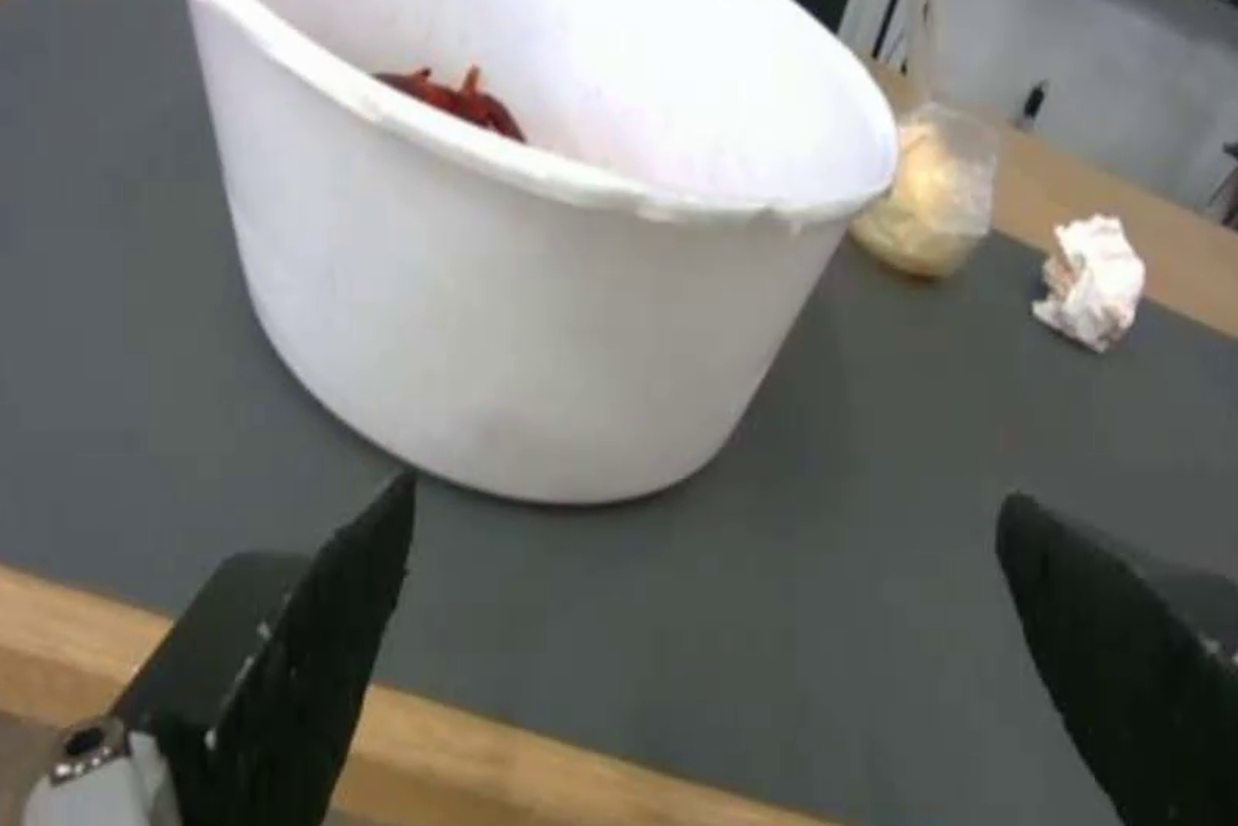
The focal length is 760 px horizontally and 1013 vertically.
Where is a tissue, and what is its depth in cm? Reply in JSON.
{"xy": [1095, 276], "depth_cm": 42.9}
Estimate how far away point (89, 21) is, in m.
0.31
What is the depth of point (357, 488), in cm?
21.5
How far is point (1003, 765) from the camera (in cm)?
23.2
